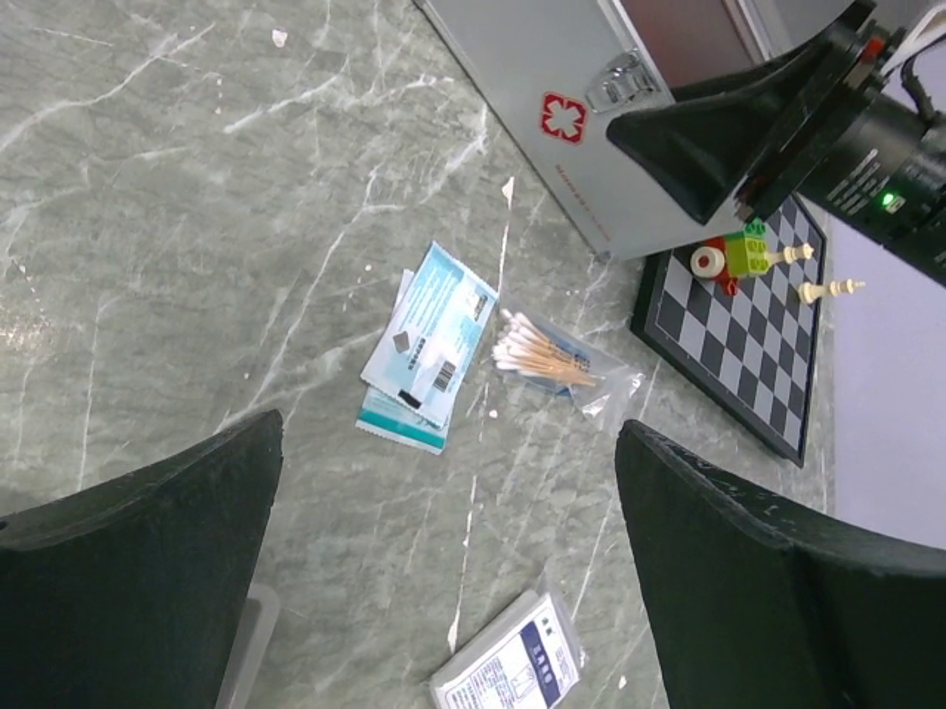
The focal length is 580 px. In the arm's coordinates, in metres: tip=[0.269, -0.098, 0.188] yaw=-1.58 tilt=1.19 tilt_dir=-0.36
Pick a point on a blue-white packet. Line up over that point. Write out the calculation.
Blue-white packet: pixel (422, 358)
Spot straight below the gripper: (229, 439)
Error right in the image ≈ 0.105 m
Error up in the image ≈ 0.052 m
Image right, in the arm's axes = (cos(yaw), sin(yaw)) = (cos(-1.58), sin(-1.58)) = (-0.009, -1.000)
Image up, in the arm's axes = (-sin(yaw), cos(yaw)) = (1.000, -0.009)
Move = error right * image right + error up * image up = 0.105 * (-0.009, -1.000) + 0.052 * (1.000, -0.009) = (0.051, -0.105) m
Target = tip + move = (0.269, -0.098) + (0.051, -0.105) = (0.320, -0.203) m
Distance to move = sqrt(0.051^2 + (-0.105)^2) = 0.117 m
Lined up already (within 0.02 m)? 0.117 >= 0.02, so no
